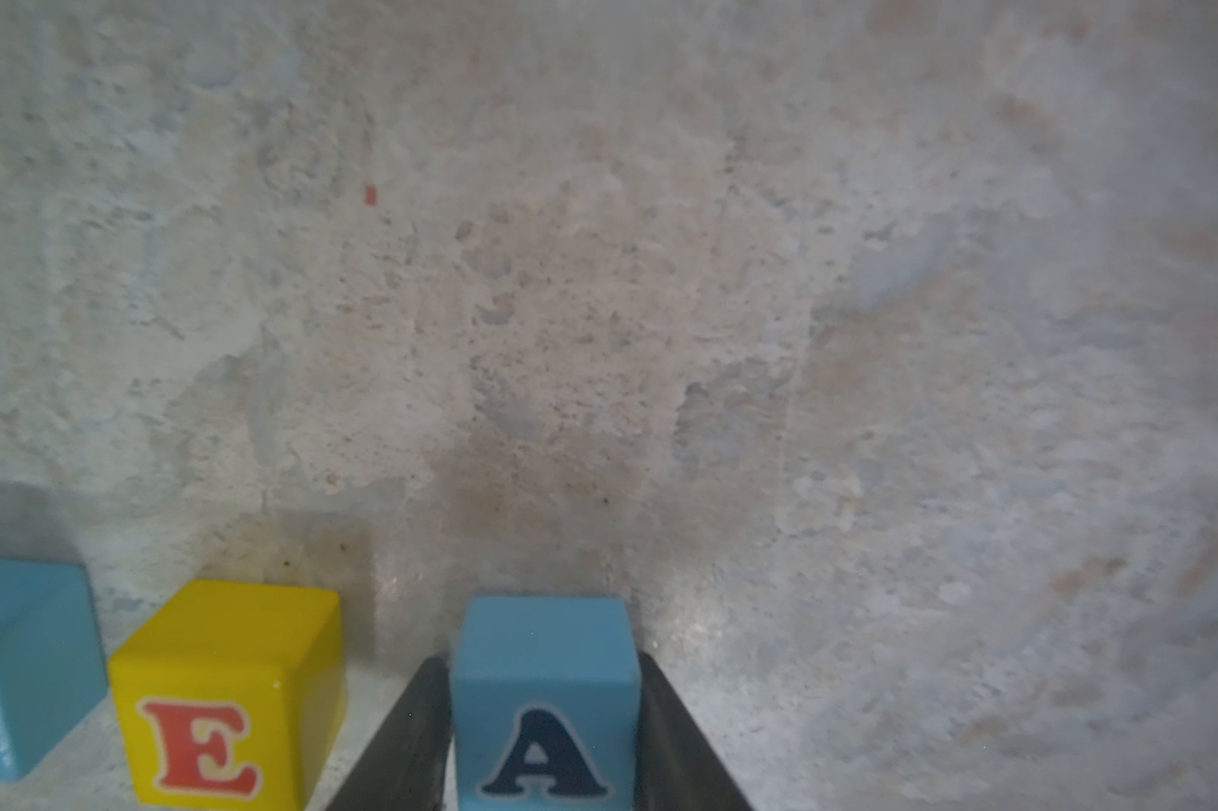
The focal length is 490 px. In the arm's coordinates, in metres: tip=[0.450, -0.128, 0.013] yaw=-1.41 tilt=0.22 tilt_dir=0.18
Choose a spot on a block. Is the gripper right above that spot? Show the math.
Block: pixel (543, 699)
Spot straight below the gripper: (541, 671)
Gap right in the picture ≈ 0.000 m
Gap up in the picture ≈ 0.014 m, ignoring height (the point only appears below the landing spot because of the viewpoint)
Picture right, in the arm's axes = (cos(yaw), sin(yaw)) = (cos(-1.41), sin(-1.41)) = (0.160, -0.987)
Picture up, in the arm's axes = (-sin(yaw), cos(yaw)) = (0.987, 0.160)
Move = gap right · picture right + gap up · picture up = 0.000 · (0.160, -0.987) + 0.014 · (0.987, 0.160) = (0.014, 0.002) m
New position = tip + move = (0.450, -0.128) + (0.014, 0.002) = (0.464, -0.126) m
Length of the move = √(0.014² + 0.002²) = 0.014 m
Lined up (within 0.02 m)? 0.014 < 0.02, so yes
